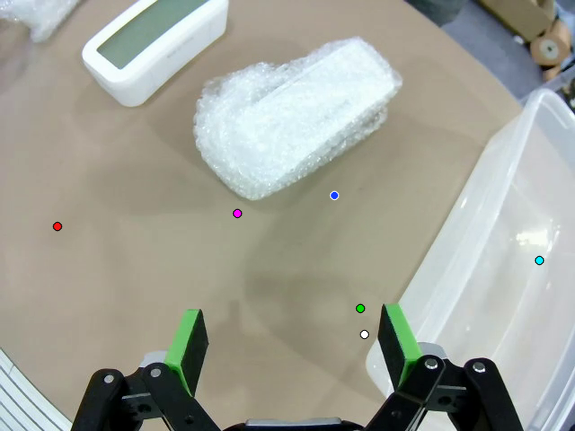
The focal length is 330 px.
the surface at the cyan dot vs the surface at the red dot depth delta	0.069 m.
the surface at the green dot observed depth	0.268 m.
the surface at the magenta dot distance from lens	0.264 m.
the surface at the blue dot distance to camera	0.279 m.
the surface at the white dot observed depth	0.265 m.
